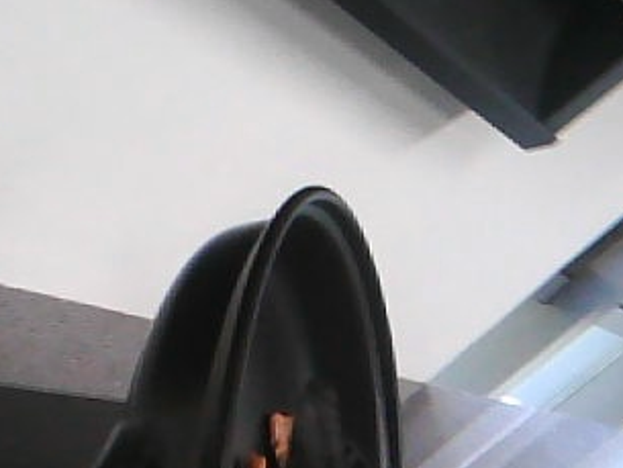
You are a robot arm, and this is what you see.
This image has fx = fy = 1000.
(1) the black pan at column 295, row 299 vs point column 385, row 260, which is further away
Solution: Point column 385, row 260.
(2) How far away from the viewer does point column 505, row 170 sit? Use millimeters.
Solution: 916 mm.
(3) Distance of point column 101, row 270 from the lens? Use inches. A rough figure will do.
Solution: 29 in.
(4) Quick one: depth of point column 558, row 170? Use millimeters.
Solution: 965 mm.
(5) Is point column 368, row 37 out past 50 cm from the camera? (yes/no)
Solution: Yes.
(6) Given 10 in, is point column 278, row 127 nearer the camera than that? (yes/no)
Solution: No.
